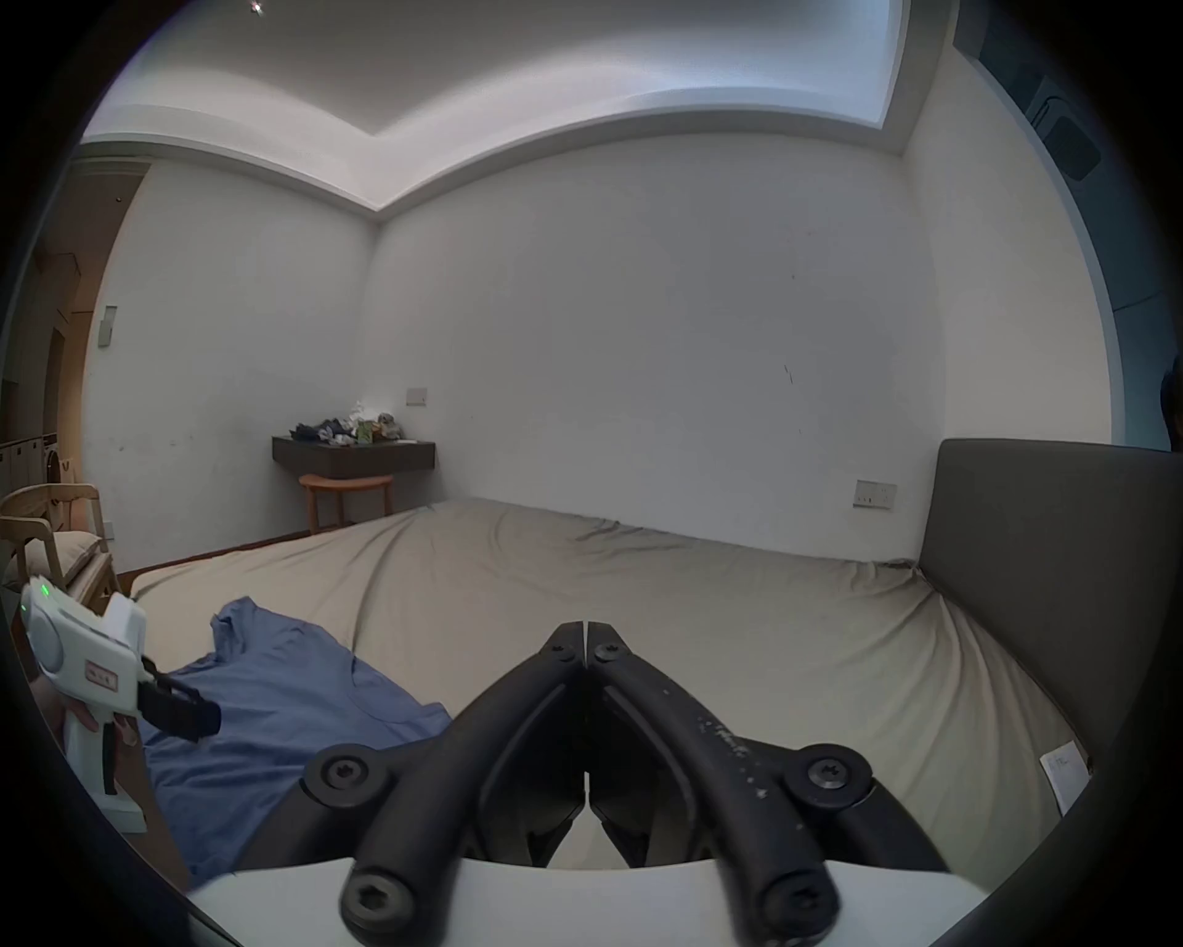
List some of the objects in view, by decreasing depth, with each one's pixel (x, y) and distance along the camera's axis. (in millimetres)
dark wall-mounted desk: [299, 457], 1353 mm
wooden stool: [313, 483], 1131 mm
white wall socket: [871, 494], 1019 mm

